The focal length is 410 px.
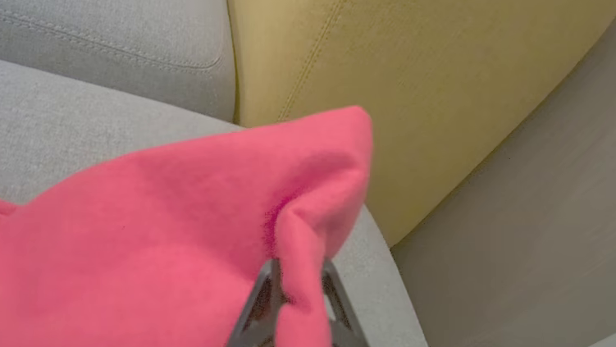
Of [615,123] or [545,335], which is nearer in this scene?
[615,123]

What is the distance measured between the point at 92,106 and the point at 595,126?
482mm

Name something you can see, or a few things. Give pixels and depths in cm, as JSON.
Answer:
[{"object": "yellow backrest", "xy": [422, 33], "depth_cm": 39.8}]

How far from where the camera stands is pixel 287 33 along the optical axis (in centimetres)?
44.1

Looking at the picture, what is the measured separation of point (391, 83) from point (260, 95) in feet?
0.485

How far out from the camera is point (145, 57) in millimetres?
419

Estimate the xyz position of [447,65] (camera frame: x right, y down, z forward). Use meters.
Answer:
(0.136, -0.104, 0.423)

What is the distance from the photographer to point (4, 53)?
0.365 metres

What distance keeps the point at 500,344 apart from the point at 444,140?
27.6cm

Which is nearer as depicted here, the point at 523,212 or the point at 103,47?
the point at 103,47

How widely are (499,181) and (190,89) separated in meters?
0.389

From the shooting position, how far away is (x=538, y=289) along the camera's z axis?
1.490 ft

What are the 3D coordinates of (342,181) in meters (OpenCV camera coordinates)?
(0.009, 0.002, 0.108)

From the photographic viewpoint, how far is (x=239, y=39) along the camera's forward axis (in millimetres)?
550

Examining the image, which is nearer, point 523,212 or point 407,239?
point 523,212

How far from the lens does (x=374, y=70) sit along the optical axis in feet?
1.369

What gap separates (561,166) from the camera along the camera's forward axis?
46.7 cm

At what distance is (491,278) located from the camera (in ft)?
1.656
